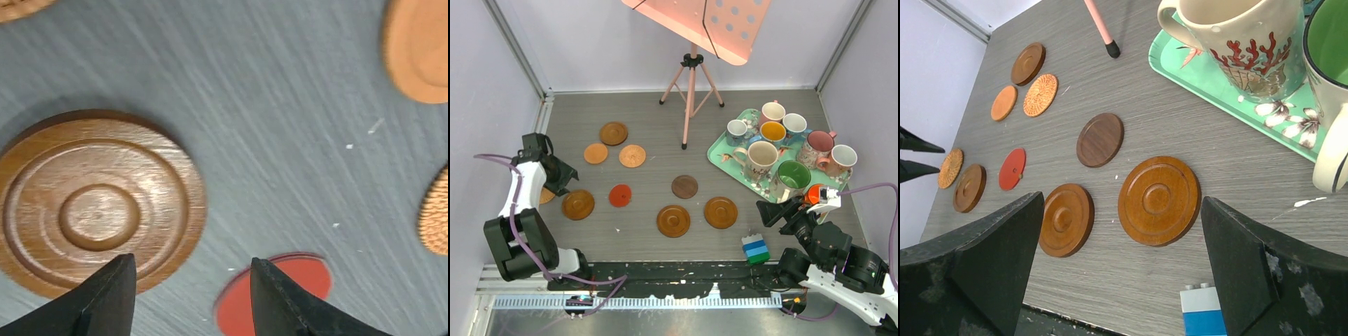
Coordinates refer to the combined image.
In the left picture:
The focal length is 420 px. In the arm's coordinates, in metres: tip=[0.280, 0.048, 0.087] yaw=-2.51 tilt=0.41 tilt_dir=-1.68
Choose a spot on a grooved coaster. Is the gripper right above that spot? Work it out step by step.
Grooved coaster: at (92, 203)
Spot straight below the gripper: (152, 179)
Gap right in the picture ≈ -0.029 m
Gap up in the picture ≈ -0.010 m
Picture right, in the arm's axes = (cos(yaw), sin(yaw)) = (cos(-2.51), sin(-2.51)) = (-0.807, -0.590)
Picture up, in the arm's axes = (-sin(yaw), cos(yaw)) = (0.590, -0.807)
Move = gap right · picture right + gap up · picture up = -0.029 · (-0.807, -0.590) + (-0.010) · (0.590, -0.807) = (0.018, 0.025) m
New position = tip + move = (0.280, 0.048) + (0.018, 0.025) = (0.298, 0.073) m
Distance to move = √(0.018² + 0.025²) = 0.031 m
Lined up (within 0.02 m)? 0.031 ≥ 0.02, so no
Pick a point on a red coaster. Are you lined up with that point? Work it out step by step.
Red coaster: at (238, 314)
Spot straight below the gripper: (152, 179)
Gap right in the picture ≈ 0.055 m
Gap up in the picture ≈ -0.117 m
Picture right, in the arm's axes = (cos(yaw), sin(yaw)) = (cos(-2.51), sin(-2.51)) = (-0.807, -0.590)
Picture up, in the arm's axes = (-sin(yaw), cos(yaw)) = (0.590, -0.807)
Move = gap right · picture right + gap up · picture up = 0.055 · (-0.807, -0.590) + (-0.117) · (0.590, -0.807) = (-0.113, 0.062) m
New position = tip + move = (0.280, 0.048) + (-0.113, 0.062) = (0.167, 0.110) m
Distance to move = √((-0.113)² + 0.062²) = 0.129 m
Lined up (within 0.02 m)? 0.129 ≥ 0.02, so no
